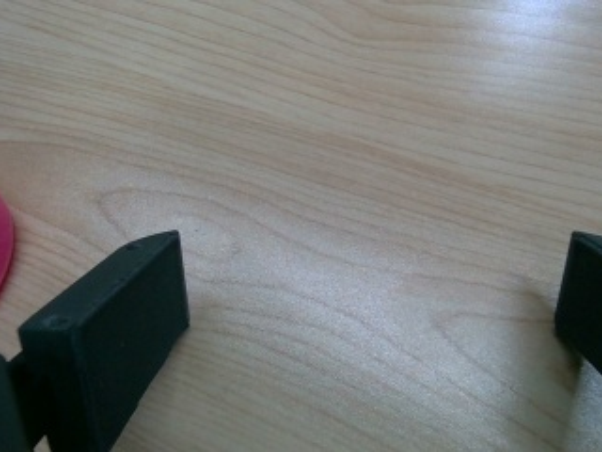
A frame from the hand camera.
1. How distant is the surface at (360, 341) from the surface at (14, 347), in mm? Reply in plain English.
A straight line from the surface at (14, 347) to the surface at (360, 341) would be 81 mm long.
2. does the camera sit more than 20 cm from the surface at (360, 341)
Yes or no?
No.
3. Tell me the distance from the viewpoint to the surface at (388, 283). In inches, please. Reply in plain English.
From the lens, the surface at (388, 283) is about 4.0 in away.
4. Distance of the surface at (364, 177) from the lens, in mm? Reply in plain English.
The estimated depth of the surface at (364, 177) from the camera is 118 mm.
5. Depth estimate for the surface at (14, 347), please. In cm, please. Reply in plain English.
From the lens, the surface at (14, 347) is about 10.1 cm away.
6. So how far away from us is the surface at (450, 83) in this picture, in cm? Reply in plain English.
The surface at (450, 83) is at a depth of 13.5 cm.
